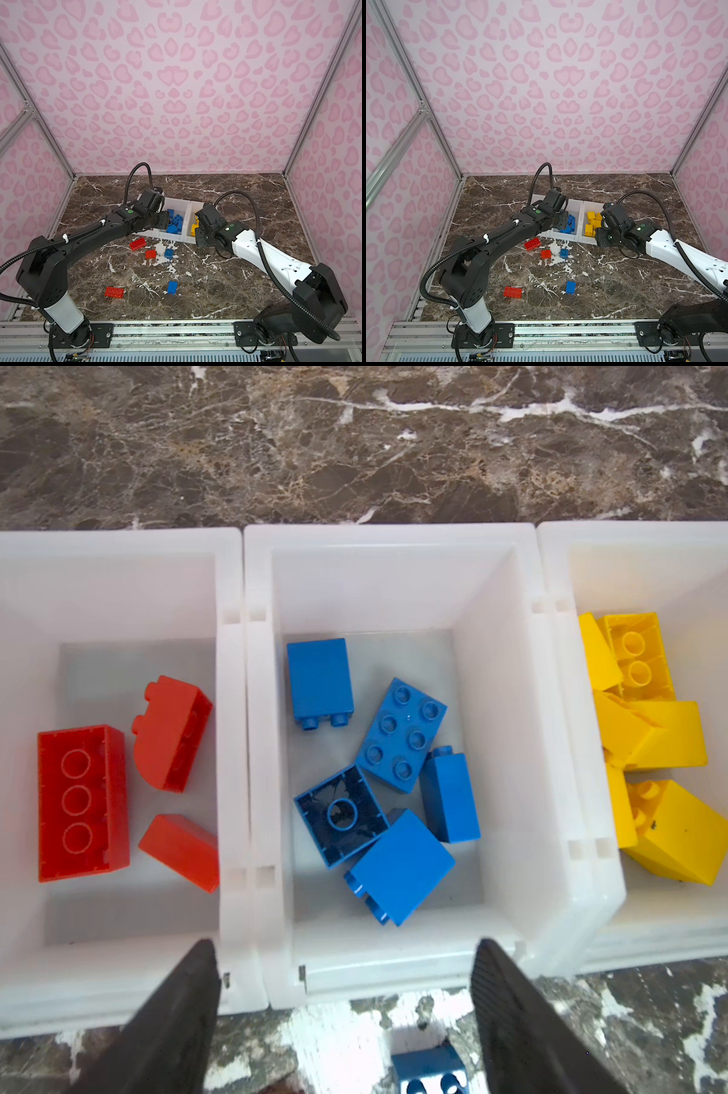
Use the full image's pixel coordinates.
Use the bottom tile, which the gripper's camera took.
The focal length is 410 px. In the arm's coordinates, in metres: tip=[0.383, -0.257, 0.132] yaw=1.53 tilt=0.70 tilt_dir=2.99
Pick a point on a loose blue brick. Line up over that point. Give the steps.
Loose blue brick: at (429, 1068)
Where the gripper would land: (320, 890)
Gap right in the picture ≈ 0.051 m
Gap up in the picture ≈ -0.072 m
Picture right, in the arm's axes = (cos(yaw), sin(yaw)) = (cos(1.53), sin(1.53)) = (0.041, 0.999)
Picture up, in the arm's axes = (-sin(yaw), cos(yaw)) = (-0.999, 0.041)
Move = gap right * picture right + gap up * picture up = 0.051 * (0.041, 0.999) + (-0.072) * (-0.999, 0.041) = (0.074, 0.048) m
Target = tip + move = (0.383, -0.257) + (0.074, 0.048) = (0.457, -0.209) m
Length of the move = sqrt(0.074^2 + 0.048^2) = 0.088 m
Lined up already (within 0.02 m)? 0.088 >= 0.02, so no
